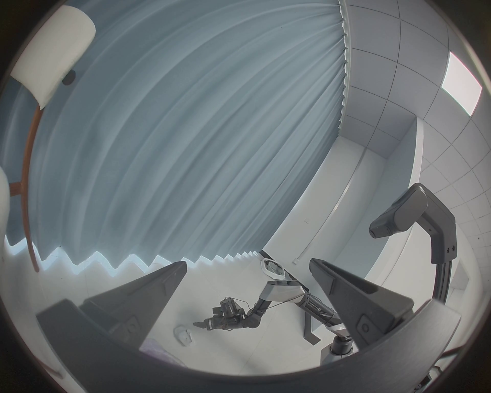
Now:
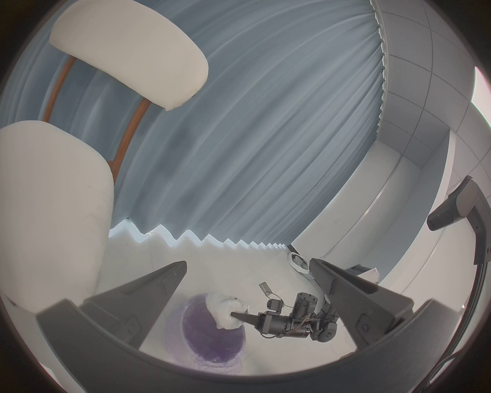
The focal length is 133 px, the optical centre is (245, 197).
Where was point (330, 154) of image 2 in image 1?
[290, 151]
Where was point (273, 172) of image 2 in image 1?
[223, 176]
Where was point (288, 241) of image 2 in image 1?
[259, 247]
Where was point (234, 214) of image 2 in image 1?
[183, 230]
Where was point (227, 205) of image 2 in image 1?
[169, 221]
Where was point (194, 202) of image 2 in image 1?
[123, 222]
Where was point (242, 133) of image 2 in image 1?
[170, 127]
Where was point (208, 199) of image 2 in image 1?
[137, 218]
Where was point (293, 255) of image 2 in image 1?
[266, 261]
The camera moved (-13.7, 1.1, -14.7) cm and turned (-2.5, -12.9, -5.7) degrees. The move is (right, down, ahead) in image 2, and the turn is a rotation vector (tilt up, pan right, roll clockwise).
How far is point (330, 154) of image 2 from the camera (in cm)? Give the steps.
Same point in image 1: (290, 151)
Lens distortion: too large to triangulate
Estimated depth ≈ 111.8 cm
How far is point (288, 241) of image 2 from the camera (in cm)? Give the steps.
Same point in image 1: (259, 247)
Lens distortion: small
Without the rotation = (259, 247) rotated by (2.5, 12.9, 5.7) degrees = (285, 245)
Parallax in y = 245 - 241 = 4 px, too small to triangulate
Estimated depth ≈ 219.8 cm
